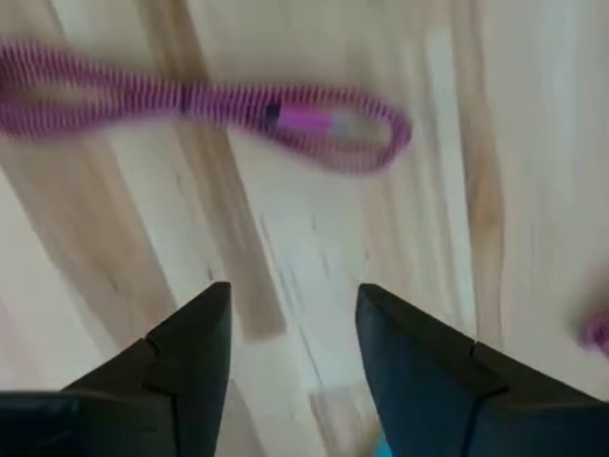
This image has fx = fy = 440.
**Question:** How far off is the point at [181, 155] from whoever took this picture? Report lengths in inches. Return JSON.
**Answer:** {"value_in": 6.6}

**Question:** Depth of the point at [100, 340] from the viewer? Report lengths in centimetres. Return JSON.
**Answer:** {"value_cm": 19.6}

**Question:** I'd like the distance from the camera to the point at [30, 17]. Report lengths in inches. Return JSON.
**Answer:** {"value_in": 5.6}

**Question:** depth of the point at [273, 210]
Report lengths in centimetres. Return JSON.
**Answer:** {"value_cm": 18.3}

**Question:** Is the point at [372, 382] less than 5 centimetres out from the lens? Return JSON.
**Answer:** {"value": false}

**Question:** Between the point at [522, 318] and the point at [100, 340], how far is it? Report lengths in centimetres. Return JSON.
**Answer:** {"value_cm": 20.0}

